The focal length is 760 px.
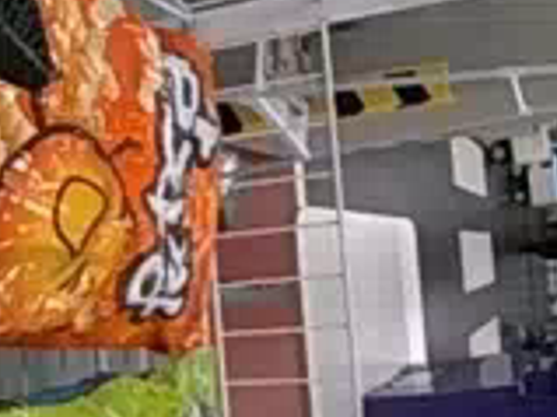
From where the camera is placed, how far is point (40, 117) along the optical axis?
244 mm

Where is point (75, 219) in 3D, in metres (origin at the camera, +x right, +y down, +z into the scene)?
(-0.067, 0.004, 0.262)

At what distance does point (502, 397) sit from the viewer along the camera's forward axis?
93.6 cm

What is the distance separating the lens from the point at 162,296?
1.087 feet

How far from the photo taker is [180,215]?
32.6cm

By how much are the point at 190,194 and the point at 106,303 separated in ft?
0.21

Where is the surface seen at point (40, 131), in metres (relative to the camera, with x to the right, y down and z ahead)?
(-0.073, -0.023, 0.245)

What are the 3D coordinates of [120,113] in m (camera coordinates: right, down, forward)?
(-0.055, -0.033, 0.280)

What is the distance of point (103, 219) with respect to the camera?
0.28 meters

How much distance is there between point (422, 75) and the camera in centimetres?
201.1

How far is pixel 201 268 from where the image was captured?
364mm

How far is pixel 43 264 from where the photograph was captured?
25.5 centimetres

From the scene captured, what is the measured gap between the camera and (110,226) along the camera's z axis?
0.28m
